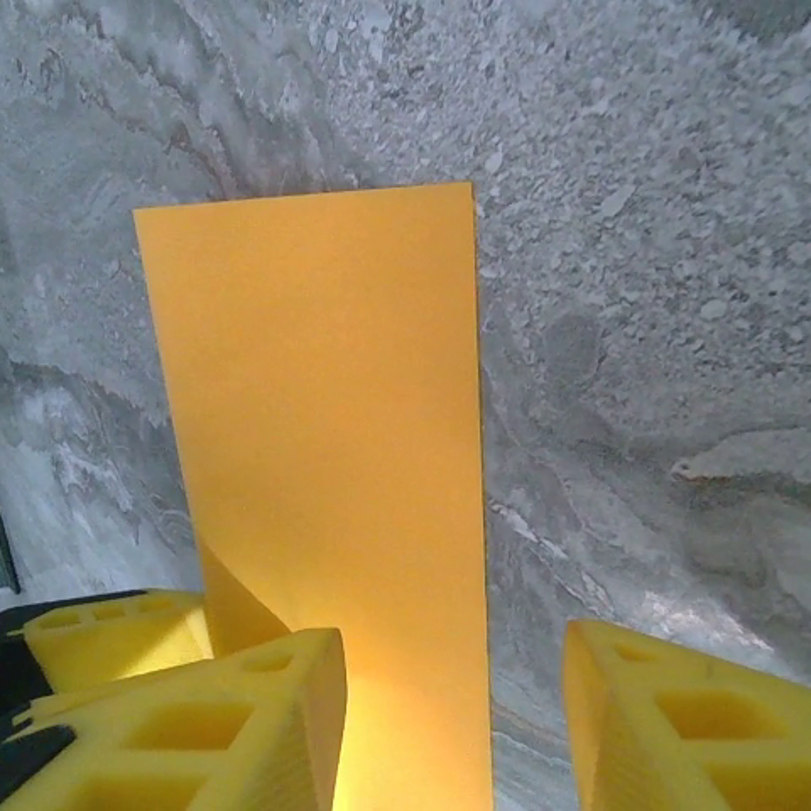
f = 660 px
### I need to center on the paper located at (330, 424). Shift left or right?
left

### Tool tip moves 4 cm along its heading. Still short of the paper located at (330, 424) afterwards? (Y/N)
Y

